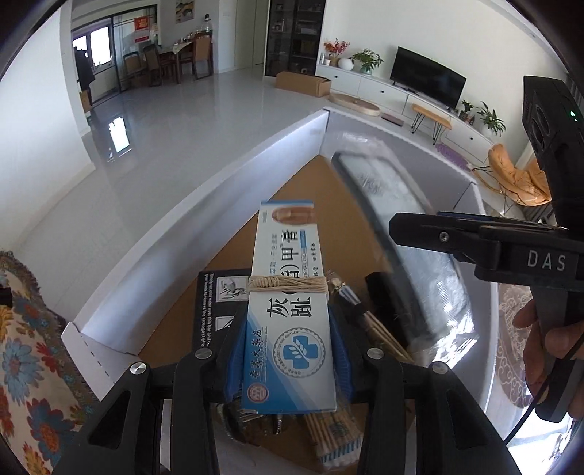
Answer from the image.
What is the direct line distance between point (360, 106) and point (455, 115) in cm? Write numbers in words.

One hundred twenty-eight centimetres

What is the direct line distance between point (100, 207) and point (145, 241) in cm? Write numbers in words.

One hundred sixty-two centimetres

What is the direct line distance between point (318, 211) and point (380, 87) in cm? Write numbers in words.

Three hundred centimetres

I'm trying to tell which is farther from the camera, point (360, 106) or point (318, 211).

Point (360, 106)

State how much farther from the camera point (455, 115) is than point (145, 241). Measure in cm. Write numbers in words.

One hundred sixty-four centimetres

